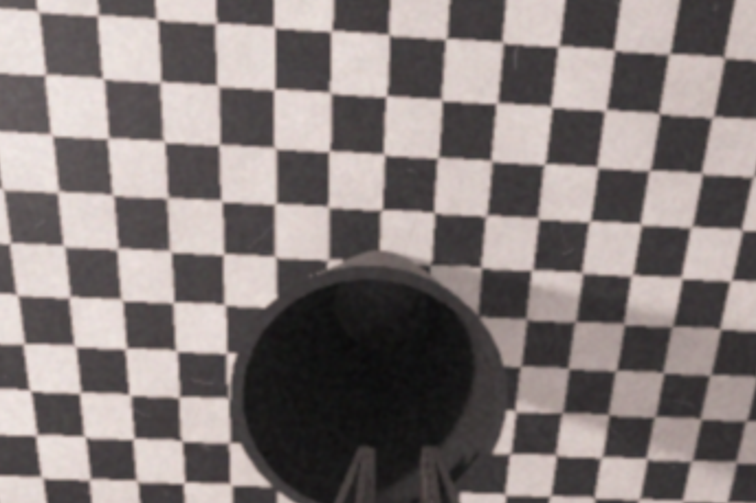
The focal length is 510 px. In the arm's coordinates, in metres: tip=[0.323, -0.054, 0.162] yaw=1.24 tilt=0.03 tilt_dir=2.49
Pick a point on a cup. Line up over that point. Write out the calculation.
Cup: pixel (368, 385)
Going straight down, the gripper lands at: (395, 341)
Error right in the picture ≈ -0.011 m
Error up in the picture ≈ -0.006 m
Picture right, in the arm's axes = (cos(yaw), sin(yaw)) = (cos(1.24), sin(1.24)) = (0.325, 0.946)
Picture up, in the arm's axes = (-sin(yaw), cos(yaw)) = (-0.946, 0.325)
Move = error right × picture right + error up × picture up = -0.011 × (0.325, 0.946) + (-0.006) × (-0.946, 0.325) = (0.002, -0.012) m
Target = tip + move = (0.323, -0.054) + (0.002, -0.012) = (0.325, -0.066) m
Distance to move = √(0.002² + (-0.012)²) = 0.012 m
Lined up before the move (within 0.02 m)? 0.012 < 0.02, so yes
